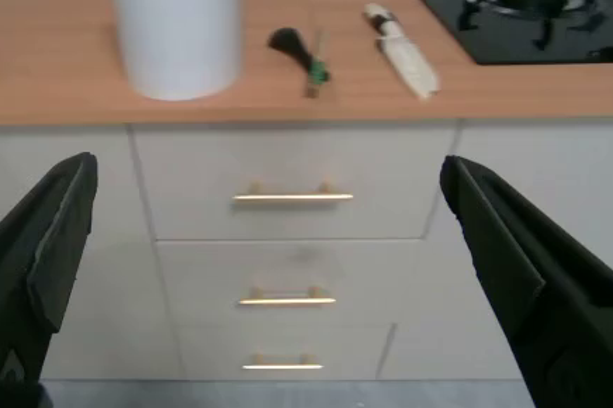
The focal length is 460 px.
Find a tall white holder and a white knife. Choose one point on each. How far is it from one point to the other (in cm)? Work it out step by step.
Tall white holder: at (170, 4), depth ≈ 43.2 cm
White knife: at (399, 52), depth ≈ 54.9 cm
Offset in the image plane ≈ 25.6 cm
Depth offset = 54.9 − 43.2 = 11.7 cm
Total distance = √(offset in the image plane² + depth offset²) = √(25.6² + 11.7²) = 28.1 cm
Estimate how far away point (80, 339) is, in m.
0.825
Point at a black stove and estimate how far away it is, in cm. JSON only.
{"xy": [551, 4], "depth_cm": 64.6}
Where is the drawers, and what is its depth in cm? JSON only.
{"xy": [293, 194], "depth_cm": 57.1}
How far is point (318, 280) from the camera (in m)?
0.696
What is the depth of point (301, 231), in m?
0.625
